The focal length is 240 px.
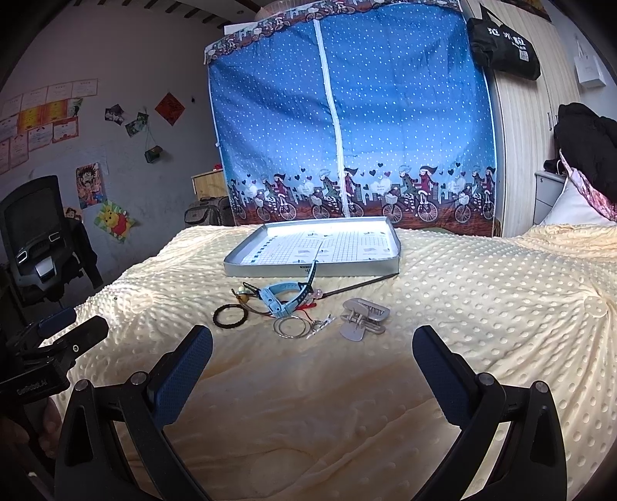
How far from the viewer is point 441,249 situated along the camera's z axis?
432 millimetres

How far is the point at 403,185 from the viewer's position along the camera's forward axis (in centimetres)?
97.9

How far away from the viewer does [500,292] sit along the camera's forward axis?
0.260 metres

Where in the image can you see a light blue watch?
[287,299]

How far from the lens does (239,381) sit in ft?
0.719

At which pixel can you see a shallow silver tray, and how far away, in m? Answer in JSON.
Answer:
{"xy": [239, 266], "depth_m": 0.455}

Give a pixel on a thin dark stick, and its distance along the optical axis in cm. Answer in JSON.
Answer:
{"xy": [359, 286], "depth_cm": 38.6}

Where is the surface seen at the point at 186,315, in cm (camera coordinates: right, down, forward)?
(-19.8, 8.9, 33.6)

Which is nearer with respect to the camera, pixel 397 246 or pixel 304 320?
pixel 304 320

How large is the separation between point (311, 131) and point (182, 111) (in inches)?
84.93

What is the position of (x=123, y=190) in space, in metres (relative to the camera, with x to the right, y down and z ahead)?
(-1.744, -0.646, 1.630)

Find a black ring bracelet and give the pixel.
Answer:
[230,315]

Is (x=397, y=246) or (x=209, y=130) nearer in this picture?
(x=397, y=246)

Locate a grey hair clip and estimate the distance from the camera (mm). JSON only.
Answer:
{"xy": [363, 318], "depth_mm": 311}

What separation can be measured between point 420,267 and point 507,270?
0.166 metres

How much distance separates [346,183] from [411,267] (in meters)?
0.762

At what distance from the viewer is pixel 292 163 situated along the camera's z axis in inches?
44.83

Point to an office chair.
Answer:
[37, 239]

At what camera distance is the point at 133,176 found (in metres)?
1.714

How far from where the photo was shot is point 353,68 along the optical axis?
0.819m

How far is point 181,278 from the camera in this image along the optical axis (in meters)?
0.442

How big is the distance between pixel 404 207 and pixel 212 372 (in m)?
1.038

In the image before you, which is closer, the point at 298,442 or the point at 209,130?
the point at 298,442
